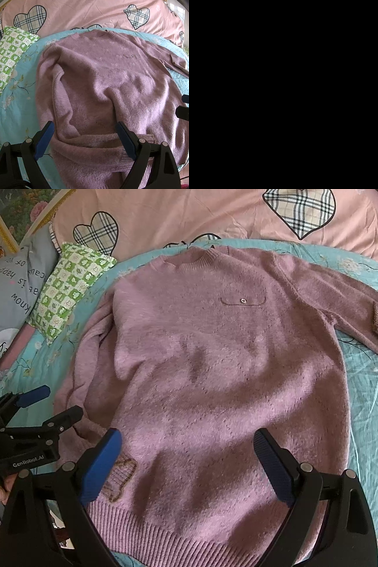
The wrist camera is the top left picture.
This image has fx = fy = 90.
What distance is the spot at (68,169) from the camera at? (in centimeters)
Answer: Depth: 10.6 centimeters.
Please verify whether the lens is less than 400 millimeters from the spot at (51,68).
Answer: Yes
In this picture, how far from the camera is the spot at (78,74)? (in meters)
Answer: The spot at (78,74) sits about 0.206 meters away.
